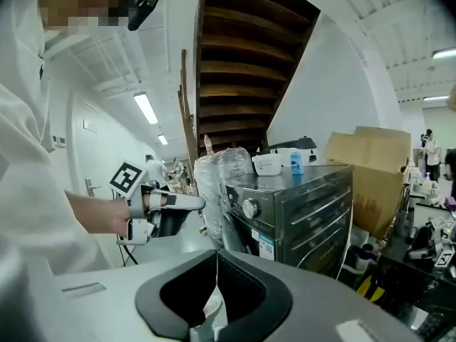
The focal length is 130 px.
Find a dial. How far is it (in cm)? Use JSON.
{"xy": [250, 207], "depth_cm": 39.4}
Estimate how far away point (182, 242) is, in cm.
178.3
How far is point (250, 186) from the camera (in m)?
0.44
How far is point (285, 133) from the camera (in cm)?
174.7
